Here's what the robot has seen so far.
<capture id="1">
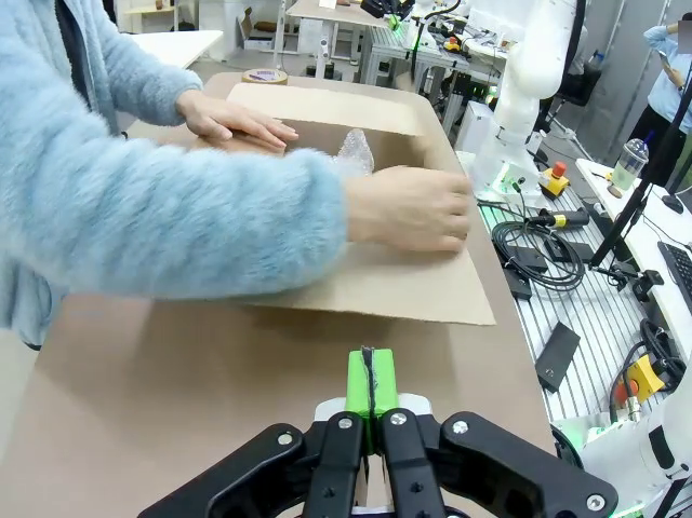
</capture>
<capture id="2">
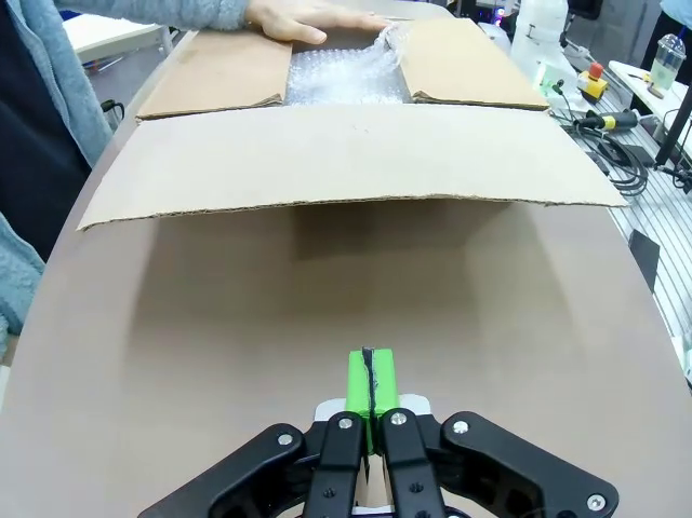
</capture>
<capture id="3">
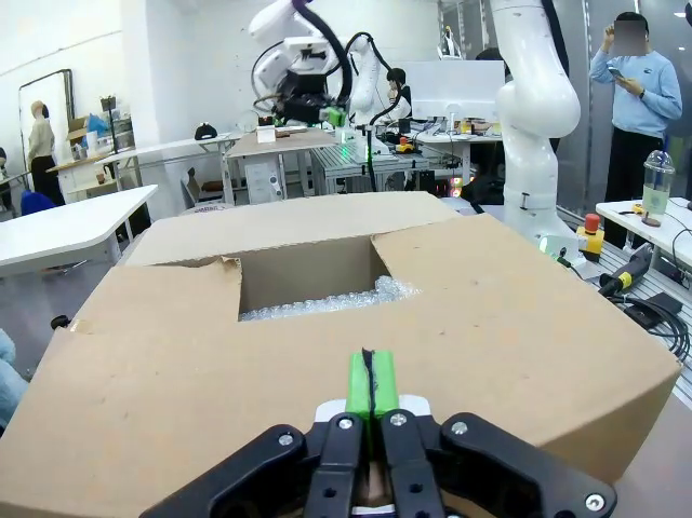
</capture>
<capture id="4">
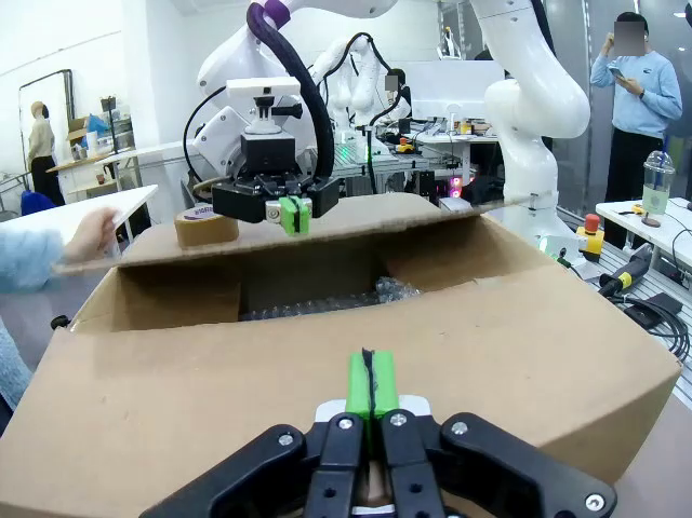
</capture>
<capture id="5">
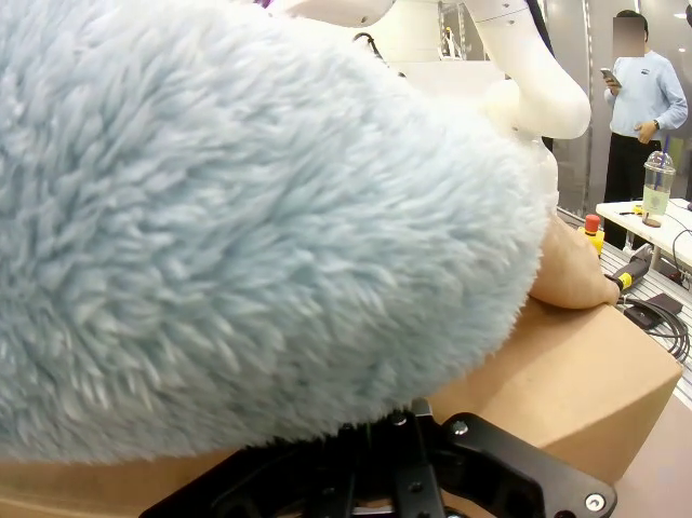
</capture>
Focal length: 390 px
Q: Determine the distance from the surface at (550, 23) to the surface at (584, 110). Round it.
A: Just about 357 centimetres.
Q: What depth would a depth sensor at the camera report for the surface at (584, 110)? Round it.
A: It's about 54 centimetres away.
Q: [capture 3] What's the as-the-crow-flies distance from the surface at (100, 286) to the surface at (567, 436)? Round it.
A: About 34 centimetres.
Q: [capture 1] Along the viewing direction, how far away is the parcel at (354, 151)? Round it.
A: It's 52 centimetres away.
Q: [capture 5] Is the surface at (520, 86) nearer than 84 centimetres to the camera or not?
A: yep
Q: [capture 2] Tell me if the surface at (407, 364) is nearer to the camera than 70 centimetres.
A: yep
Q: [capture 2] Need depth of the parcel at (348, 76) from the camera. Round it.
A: Maybe 37 centimetres.
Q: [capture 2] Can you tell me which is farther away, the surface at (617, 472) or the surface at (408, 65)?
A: I think the surface at (408, 65).
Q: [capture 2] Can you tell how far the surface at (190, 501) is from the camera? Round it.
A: Approximately 8 centimetres.
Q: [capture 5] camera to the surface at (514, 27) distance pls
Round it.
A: That's 52 centimetres.
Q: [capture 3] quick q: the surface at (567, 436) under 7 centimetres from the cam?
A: nope
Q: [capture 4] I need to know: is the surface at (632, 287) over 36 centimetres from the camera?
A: yep
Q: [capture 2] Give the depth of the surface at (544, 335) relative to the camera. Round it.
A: Roughly 28 centimetres.
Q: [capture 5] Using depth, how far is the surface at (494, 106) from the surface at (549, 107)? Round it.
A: It comes to 16 centimetres.
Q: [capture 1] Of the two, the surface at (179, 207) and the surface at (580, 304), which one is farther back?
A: The surface at (580, 304), by depth.
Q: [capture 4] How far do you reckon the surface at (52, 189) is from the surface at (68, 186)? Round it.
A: 22 centimetres or so.
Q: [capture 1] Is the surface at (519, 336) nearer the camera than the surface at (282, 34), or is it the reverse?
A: The surface at (519, 336) sits closer.
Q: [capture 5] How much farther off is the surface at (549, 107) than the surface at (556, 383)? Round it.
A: 39 centimetres more distance.
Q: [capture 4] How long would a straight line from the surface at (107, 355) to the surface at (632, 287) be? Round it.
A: Around 89 centimetres, point to point.
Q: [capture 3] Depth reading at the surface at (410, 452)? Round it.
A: 9 centimetres from the camera.
